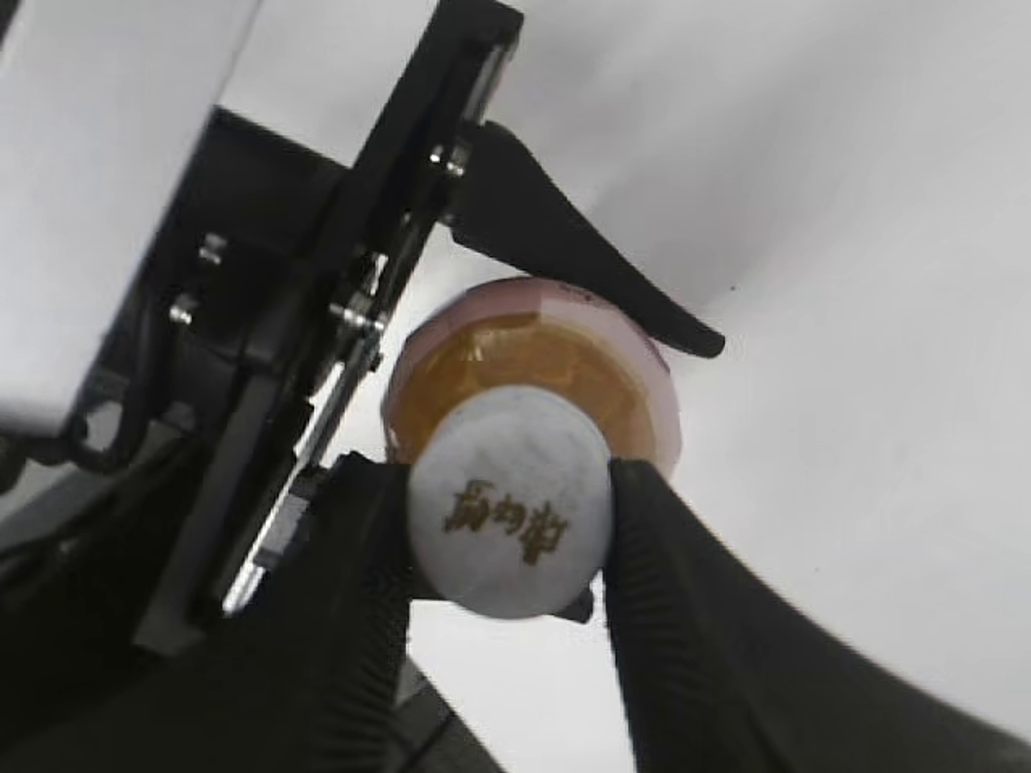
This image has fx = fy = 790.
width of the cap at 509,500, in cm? ~3 cm
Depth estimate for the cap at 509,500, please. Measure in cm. ~11 cm
